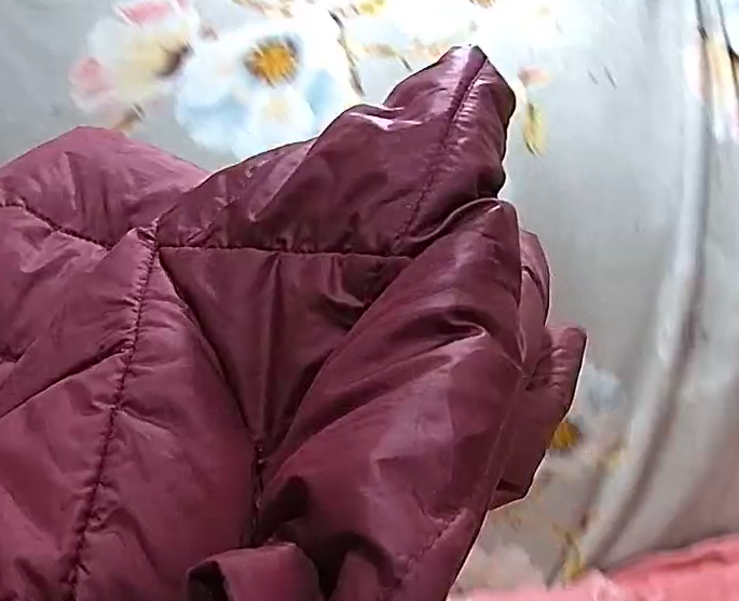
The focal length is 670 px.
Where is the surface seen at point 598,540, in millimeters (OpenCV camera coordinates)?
(322, 317, 842)

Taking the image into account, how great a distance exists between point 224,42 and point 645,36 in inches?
22.93

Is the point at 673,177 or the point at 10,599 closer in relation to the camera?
the point at 10,599

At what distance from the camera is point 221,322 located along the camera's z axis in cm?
12.6

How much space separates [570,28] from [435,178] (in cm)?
85.4

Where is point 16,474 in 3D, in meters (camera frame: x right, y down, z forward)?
(-0.061, 0.029, 0.102)

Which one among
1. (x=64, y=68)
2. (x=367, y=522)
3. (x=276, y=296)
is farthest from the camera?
(x=64, y=68)

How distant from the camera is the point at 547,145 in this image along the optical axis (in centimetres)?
85.1

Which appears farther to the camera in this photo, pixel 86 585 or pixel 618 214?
pixel 618 214

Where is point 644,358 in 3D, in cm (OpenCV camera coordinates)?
(36.9, 6.7, 84.2)

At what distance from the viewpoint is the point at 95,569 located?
9.1 centimetres

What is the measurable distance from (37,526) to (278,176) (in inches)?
3.51

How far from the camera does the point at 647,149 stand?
0.852 meters

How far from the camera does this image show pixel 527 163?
849 millimetres

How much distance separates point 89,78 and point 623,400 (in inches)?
32.33

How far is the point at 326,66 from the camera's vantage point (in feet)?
2.690

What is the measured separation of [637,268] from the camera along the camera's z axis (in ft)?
2.775

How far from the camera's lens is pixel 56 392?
0.115m

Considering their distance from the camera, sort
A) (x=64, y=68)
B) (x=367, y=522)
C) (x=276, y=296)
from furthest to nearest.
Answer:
(x=64, y=68), (x=276, y=296), (x=367, y=522)

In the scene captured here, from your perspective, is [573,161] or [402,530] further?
[573,161]

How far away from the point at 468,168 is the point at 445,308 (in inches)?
1.47

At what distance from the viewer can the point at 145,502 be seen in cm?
10.1

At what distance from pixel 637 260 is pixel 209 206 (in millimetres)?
802
